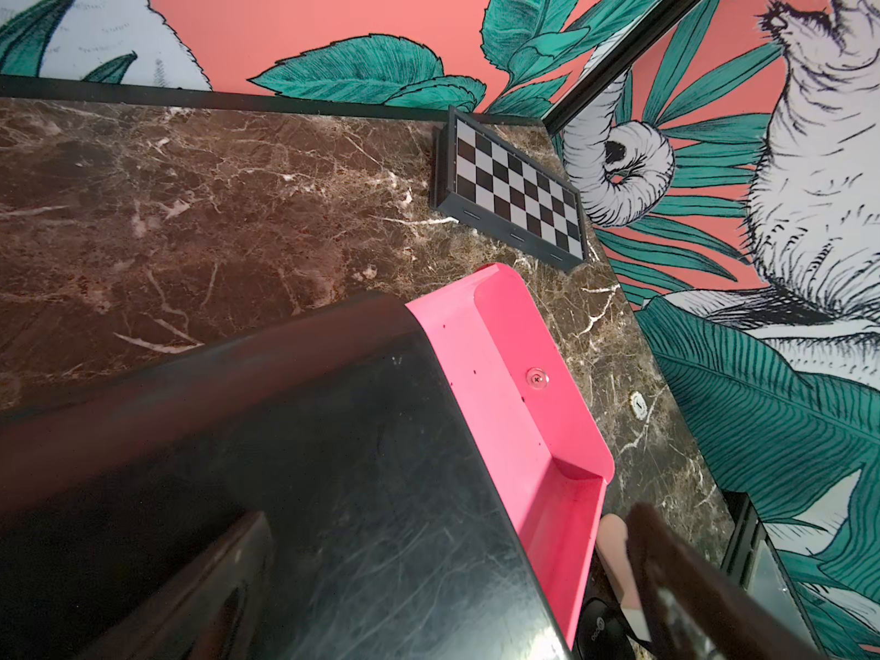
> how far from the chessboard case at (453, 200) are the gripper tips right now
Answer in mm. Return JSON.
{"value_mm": 376}
